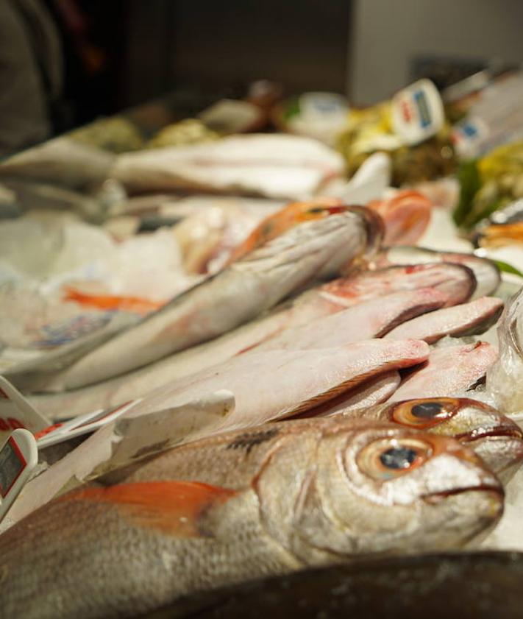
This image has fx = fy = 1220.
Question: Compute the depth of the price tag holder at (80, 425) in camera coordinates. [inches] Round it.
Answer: Looking through the camera, the price tag holder at (80, 425) is about 29 in away.

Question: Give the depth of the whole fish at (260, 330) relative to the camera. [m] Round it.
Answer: Relative to the camera, the whole fish at (260, 330) sits at a depth of 0.80 m.

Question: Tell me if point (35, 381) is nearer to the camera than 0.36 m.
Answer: No

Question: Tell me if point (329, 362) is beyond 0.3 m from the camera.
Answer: Yes

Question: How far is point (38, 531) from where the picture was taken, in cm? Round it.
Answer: The depth of point (38, 531) is 61 cm.

